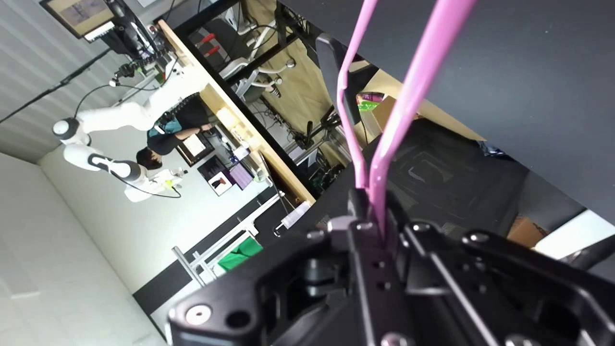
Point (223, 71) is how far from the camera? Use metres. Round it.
Point (223, 71) sits about 2.5 m away.
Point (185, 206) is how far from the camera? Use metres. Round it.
Point (185, 206) sits about 4.3 m away.
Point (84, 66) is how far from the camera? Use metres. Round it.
Point (84, 66) sits about 3.9 m away.
